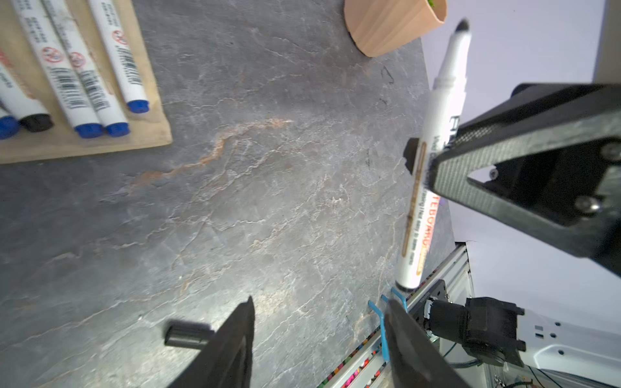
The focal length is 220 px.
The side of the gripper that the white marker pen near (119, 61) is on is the left.
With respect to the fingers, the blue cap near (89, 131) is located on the left.
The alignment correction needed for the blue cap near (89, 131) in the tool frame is 14.5 centimetres to the left and 5.6 centimetres up.
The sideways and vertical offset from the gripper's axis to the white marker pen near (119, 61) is 13.6 centimetres to the left and 9.5 centimetres up.
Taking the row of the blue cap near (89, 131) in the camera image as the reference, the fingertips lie below it.
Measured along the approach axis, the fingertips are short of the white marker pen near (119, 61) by 11.6 centimetres.
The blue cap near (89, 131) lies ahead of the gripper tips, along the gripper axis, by 8.4 centimetres.
